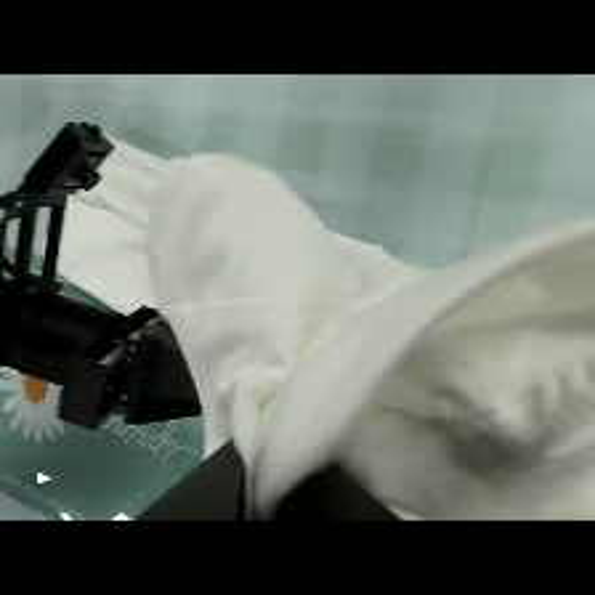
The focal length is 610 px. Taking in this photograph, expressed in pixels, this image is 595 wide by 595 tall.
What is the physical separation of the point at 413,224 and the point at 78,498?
1.379ft

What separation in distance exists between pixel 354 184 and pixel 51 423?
38.8 centimetres

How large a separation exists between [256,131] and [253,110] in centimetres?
1.7

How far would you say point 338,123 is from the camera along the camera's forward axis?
460mm

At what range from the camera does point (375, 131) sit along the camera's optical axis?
1.463 ft

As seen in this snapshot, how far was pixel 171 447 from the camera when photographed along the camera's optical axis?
21.88 inches

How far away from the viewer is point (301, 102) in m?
0.475

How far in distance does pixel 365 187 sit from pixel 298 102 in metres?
0.090

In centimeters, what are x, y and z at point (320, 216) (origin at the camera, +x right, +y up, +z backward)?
(4.8, 8.9, -47.2)

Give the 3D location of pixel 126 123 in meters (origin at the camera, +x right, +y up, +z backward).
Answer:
(-0.123, 0.193, -0.566)

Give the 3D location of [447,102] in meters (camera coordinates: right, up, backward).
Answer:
(0.130, 0.157, -0.419)

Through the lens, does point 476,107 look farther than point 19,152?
No

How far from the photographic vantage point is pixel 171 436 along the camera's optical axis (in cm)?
55.6

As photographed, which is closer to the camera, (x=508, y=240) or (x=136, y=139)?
(x=508, y=240)

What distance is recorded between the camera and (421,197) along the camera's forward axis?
431 mm

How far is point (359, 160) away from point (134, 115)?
230mm

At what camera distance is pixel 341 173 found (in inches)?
18.16

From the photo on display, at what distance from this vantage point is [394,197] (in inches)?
17.35

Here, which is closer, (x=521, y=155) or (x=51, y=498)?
(x=521, y=155)

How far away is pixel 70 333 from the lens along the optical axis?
0.383m
